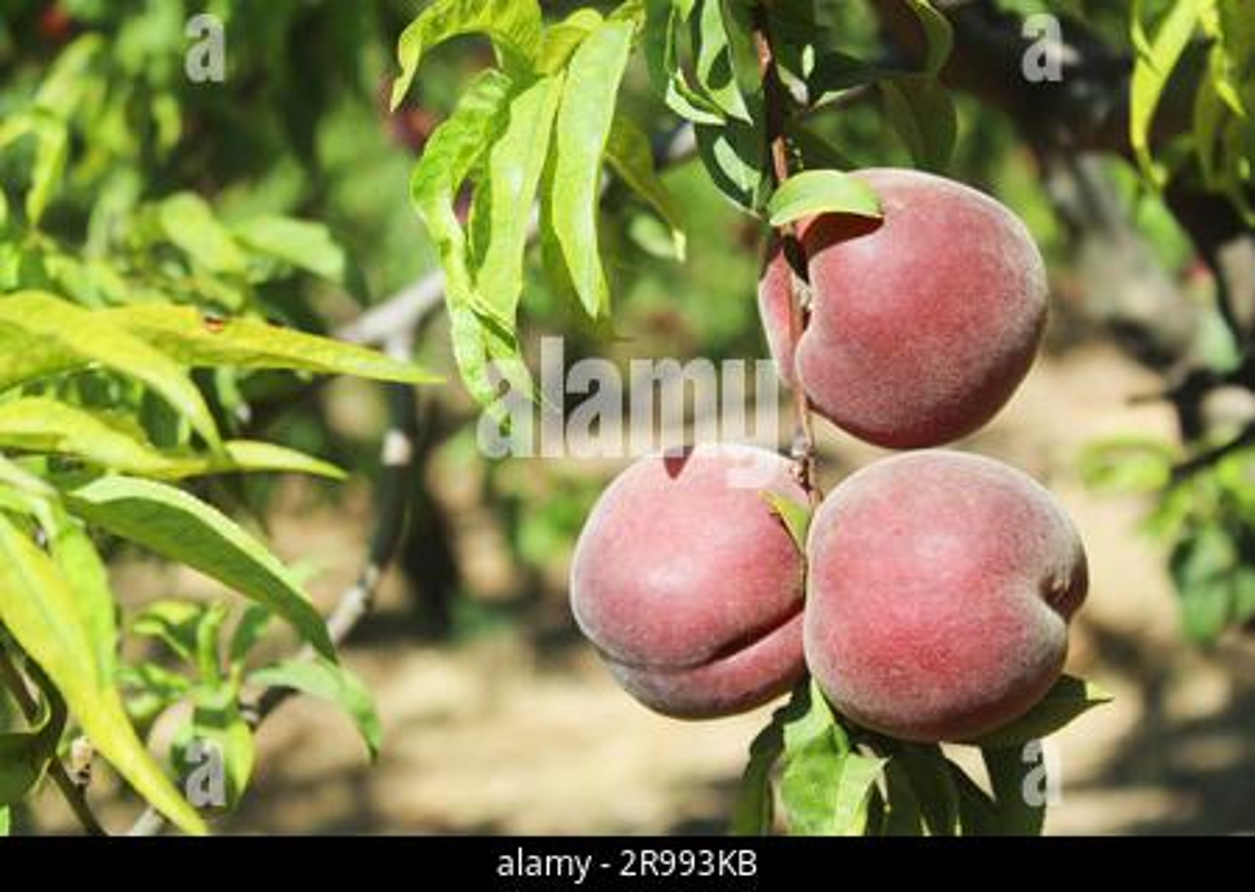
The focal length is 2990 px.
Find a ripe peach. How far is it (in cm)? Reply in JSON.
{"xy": [941, 595], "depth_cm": 74.2}
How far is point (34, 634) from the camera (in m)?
0.66
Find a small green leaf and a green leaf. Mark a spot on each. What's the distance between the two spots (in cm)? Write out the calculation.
Small green leaf: pixel (255, 344), depth ≈ 70.0 cm
Green leaf: pixel (447, 227), depth ≈ 72.2 cm
Gap in the image plane ≈ 5.3 cm
Depth gap = 72.2 − 70.0 = 2.2 cm
Straight-line distance = √(gap in the image plane² + depth gap²) = √(5.3² + 2.2²) = 5.7 cm
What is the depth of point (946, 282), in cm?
75.3
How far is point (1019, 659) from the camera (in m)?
0.75
